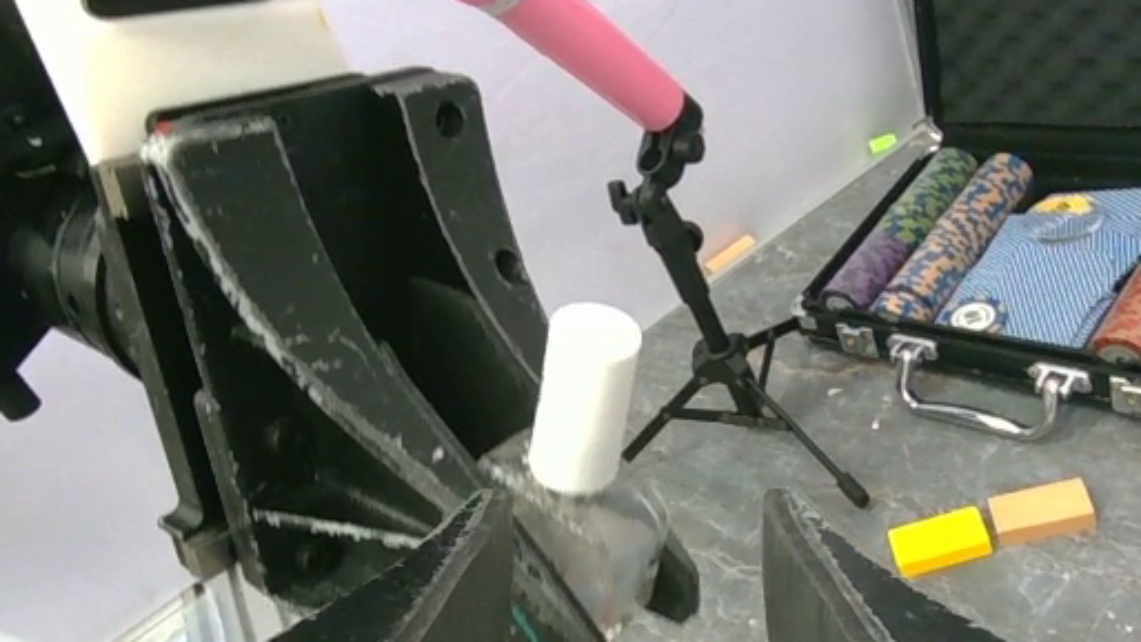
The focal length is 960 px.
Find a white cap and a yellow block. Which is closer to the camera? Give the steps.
White cap: at (591, 363), depth ~ 15.7 cm
Yellow block: at (937, 543), depth ~ 51.9 cm
Depths: 15.7 < 51.9
Answer: white cap
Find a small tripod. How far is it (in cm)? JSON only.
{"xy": [669, 147], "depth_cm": 53.1}
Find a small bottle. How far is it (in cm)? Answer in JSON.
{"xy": [591, 514], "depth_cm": 17.5}
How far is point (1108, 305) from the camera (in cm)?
58.1
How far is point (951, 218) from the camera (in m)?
0.659
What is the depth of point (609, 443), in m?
0.167
